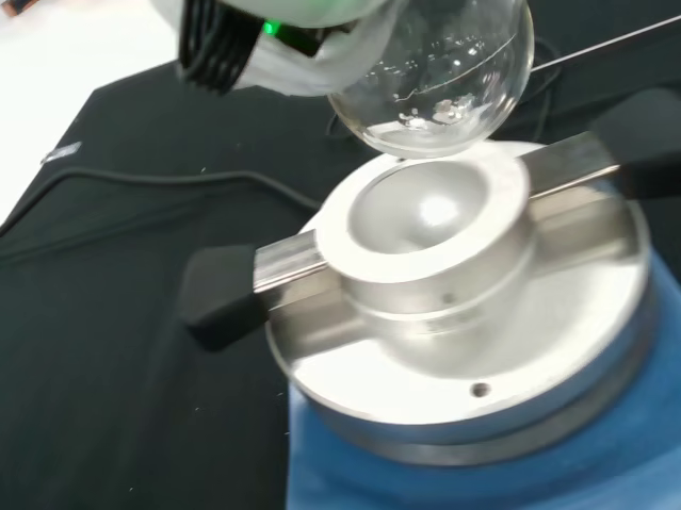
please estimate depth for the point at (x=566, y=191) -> Somewhere near 0.221 meters.
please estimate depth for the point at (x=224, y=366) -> Somewhere near 0.376 meters.
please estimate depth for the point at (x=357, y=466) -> Somewhere near 0.234 meters.
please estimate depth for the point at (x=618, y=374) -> Somewhere near 0.210 meters.
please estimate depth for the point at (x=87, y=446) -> Somewhere near 0.366 meters.
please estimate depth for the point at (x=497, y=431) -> Somewhere near 0.205 meters.
